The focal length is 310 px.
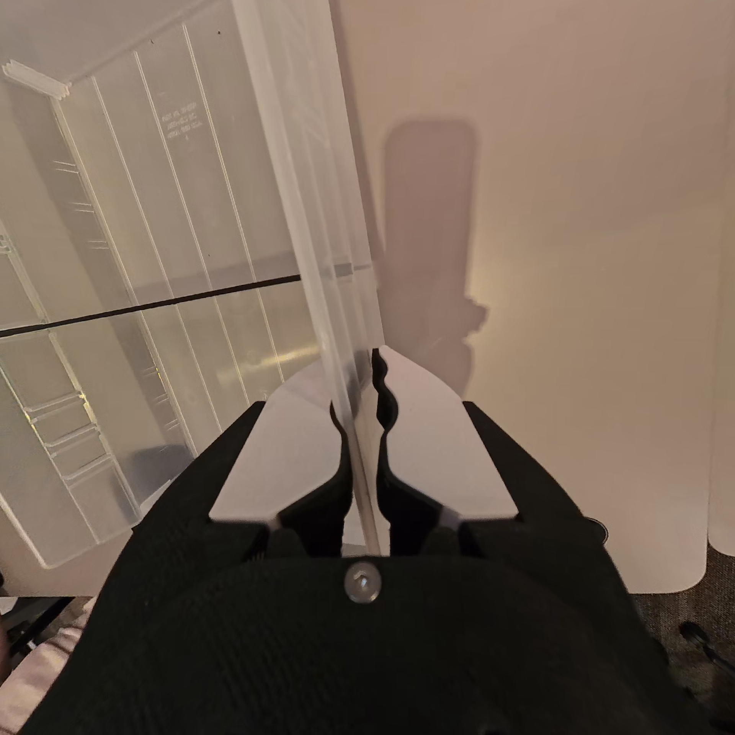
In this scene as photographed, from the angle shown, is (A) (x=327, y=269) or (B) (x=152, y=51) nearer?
(A) (x=327, y=269)

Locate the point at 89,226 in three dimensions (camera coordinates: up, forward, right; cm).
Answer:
(9.3, 20.3, -18.3)

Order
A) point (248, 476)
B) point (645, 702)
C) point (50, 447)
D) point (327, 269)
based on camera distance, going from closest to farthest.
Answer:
1. point (645, 702)
2. point (248, 476)
3. point (327, 269)
4. point (50, 447)

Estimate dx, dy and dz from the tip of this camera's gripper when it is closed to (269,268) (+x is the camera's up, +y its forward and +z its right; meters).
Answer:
(0.056, 0.050, -0.061)

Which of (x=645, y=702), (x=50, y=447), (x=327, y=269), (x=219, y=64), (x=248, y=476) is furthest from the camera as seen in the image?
(x=50, y=447)

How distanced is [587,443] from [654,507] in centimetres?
7.0

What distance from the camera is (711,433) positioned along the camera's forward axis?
0.19m

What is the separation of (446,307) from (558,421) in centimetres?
10.7

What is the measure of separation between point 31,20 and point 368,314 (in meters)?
0.21

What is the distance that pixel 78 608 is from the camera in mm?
1104

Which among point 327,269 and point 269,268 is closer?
point 327,269

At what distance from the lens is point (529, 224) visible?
16.7 cm

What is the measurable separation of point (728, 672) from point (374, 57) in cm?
206.9

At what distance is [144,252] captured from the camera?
8.23 inches

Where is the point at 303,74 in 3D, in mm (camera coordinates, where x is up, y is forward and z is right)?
(90, 95, -20)

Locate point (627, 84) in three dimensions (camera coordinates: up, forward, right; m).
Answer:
(0.129, 0.140, 0.118)

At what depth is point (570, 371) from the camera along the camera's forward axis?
19.0 cm

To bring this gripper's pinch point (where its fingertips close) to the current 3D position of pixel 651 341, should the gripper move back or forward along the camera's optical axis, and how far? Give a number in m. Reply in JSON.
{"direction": "forward", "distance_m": 0.031}

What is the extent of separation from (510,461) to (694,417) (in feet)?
0.65

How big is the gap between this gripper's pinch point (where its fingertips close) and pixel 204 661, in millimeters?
115

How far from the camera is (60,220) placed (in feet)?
0.63

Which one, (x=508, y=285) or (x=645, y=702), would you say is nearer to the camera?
(x=645, y=702)

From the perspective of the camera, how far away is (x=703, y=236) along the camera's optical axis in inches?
6.10

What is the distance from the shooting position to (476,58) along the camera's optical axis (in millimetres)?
147

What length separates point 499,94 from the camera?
0.491ft

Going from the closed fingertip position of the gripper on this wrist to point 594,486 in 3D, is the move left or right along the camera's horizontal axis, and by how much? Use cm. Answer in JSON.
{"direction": "right", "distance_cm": 16.1}

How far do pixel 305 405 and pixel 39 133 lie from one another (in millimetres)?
242
